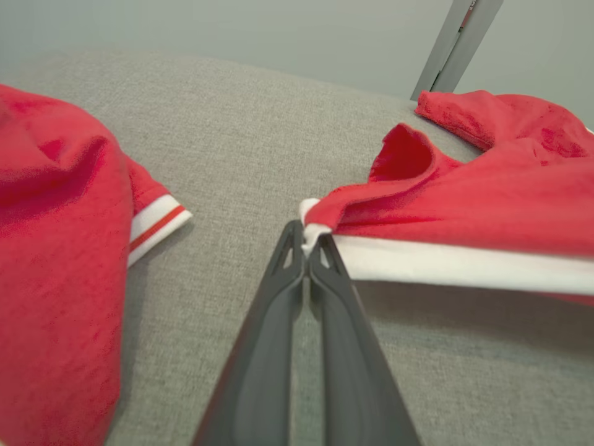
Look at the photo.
### Need depth of pixel column 366, row 116 from the camera.
1. 475 mm
2. 137 mm
3. 74 mm
4. 255 mm
4. 255 mm

### Need depth of pixel column 180, row 402 from the camera.
1. 70 mm
2. 107 mm
3. 31 mm
4. 46 mm
2. 107 mm

### Need depth of pixel column 276, row 161 from the camera.
1. 193 mm
2. 114 mm
3. 40 mm
4. 67 mm
1. 193 mm

### Need depth of pixel column 64, row 257 from the camera.
1. 91 mm
2. 194 mm
1. 91 mm

### Need depth of pixel column 13, row 244 from the camera.
1. 46 mm
2. 84 mm
3. 25 mm
2. 84 mm

### Need depth of pixel column 231, row 284 from the camera.
1. 261 mm
2. 501 mm
3. 136 mm
3. 136 mm

### depth of pixel column 252, row 18
1. 501 mm
2. 897 mm
3. 1607 mm
4. 280 mm
1. 501 mm

### What's the distance between pixel column 231, row 284 and pixel column 13, row 244?
1. 77 mm
2. 55 mm
1. 77 mm

